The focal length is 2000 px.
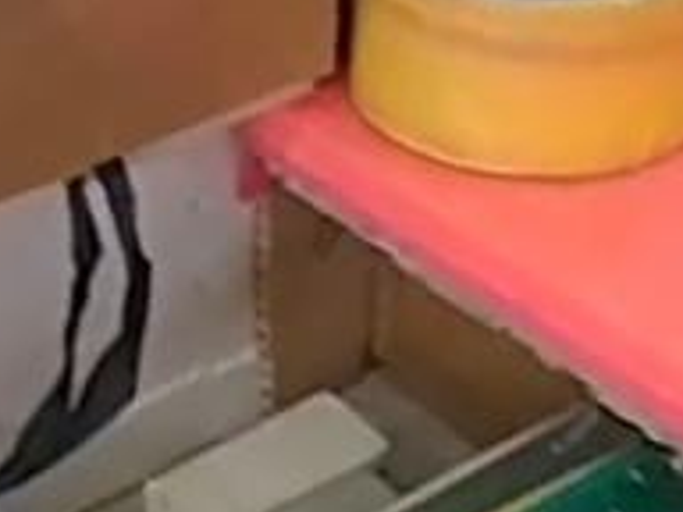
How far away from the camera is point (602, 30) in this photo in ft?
2.000

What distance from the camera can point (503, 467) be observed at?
0.617 meters

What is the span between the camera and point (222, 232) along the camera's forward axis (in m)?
0.743

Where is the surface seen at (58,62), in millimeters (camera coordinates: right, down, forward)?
(-83, -57, 582)

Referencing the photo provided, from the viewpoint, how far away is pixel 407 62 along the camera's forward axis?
2.125ft

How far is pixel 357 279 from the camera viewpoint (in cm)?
79.6

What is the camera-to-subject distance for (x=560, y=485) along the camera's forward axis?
0.619 meters

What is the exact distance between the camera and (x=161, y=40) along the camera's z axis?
0.603 metres

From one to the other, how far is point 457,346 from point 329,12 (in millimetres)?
210

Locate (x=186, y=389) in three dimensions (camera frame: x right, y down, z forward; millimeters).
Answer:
(-59, 51, 767)

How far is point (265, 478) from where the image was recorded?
0.703 metres

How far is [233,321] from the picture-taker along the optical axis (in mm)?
769

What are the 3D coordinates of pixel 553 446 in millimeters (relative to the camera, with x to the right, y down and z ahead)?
(64, 58, 621)

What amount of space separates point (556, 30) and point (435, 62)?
4.4 cm

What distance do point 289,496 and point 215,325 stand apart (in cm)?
9.2
